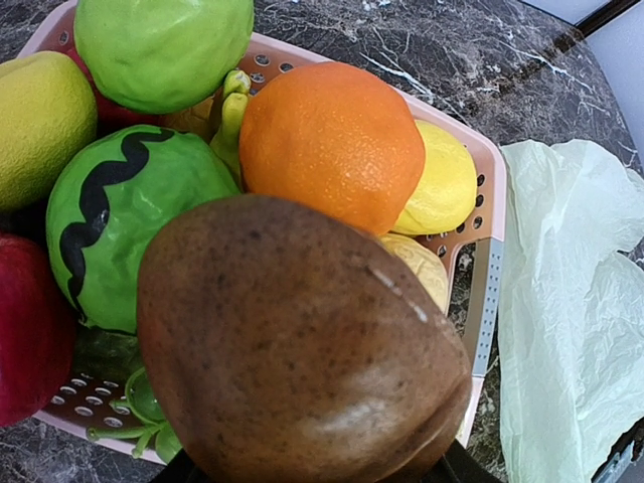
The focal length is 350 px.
Who's farther from the camera here, point (256, 203) or point (469, 160)?
Options: point (469, 160) | point (256, 203)
Answer: point (469, 160)
Give me the range from the camera to point (205, 43).
Options: 10.5 centimetres | 7.2 centimetres | 5.0 centimetres | 3.4 centimetres
Answer: 10.5 centimetres
Estimate depth: point (85, 421).
Options: 5.7 centimetres | 11.1 centimetres
Answer: 11.1 centimetres
Which sits in front relative to the camera, point (91, 429) or point (532, 223)?
Options: point (532, 223) | point (91, 429)
Answer: point (91, 429)
Find the depth of point (542, 288).
Options: 28.3 centimetres | 44.3 centimetres | 18.1 centimetres
Answer: 18.1 centimetres
What's the as-the-crow-flies distance from point (85, 421) to point (205, 43)?
Options: 7.6 centimetres | 15.8 centimetres | 1.8 centimetres | 3.7 centimetres
Answer: 15.8 centimetres
